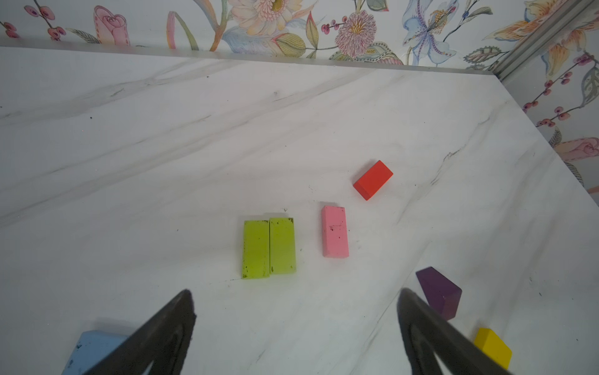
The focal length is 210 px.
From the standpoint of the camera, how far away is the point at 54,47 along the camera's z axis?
0.345 metres

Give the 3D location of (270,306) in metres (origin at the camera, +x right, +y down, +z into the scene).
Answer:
(-0.029, 0.128, 0.232)

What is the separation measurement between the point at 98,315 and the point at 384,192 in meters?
0.364

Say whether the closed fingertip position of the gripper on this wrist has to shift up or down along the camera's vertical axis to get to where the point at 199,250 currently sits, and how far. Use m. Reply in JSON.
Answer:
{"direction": "down", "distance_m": 0.022}

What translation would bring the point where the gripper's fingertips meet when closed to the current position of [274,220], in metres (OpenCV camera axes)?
(-0.027, -0.007, 0.165)

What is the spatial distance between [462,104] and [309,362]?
55.1 cm

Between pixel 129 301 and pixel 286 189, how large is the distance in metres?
0.204

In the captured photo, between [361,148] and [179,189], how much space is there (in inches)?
11.05

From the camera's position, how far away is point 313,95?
389 mm

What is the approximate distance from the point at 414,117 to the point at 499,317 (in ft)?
1.057

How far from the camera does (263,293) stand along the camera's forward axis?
23.6cm

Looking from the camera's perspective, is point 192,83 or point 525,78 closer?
point 192,83

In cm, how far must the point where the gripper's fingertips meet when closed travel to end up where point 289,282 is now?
16.3

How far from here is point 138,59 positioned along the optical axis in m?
0.346

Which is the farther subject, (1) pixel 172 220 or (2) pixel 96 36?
(2) pixel 96 36

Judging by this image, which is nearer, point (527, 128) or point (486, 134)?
point (486, 134)

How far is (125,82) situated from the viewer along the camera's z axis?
0.321 m

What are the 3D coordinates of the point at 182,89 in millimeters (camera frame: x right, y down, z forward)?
(-182, -139, 337)

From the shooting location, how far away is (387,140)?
1.230 ft

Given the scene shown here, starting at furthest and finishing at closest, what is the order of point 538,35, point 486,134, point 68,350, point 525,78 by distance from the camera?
1. point 525,78
2. point 538,35
3. point 486,134
4. point 68,350

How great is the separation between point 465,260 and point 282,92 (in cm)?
37.8

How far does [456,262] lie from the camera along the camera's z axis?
11.76 inches

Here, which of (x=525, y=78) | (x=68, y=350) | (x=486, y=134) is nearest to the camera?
(x=68, y=350)

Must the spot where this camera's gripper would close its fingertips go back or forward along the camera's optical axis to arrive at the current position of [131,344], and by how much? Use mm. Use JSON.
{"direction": "back", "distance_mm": 29}

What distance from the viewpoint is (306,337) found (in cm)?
22.6

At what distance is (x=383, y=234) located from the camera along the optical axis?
295 millimetres

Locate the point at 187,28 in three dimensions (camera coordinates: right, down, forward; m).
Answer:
(-0.197, -0.258, 0.378)
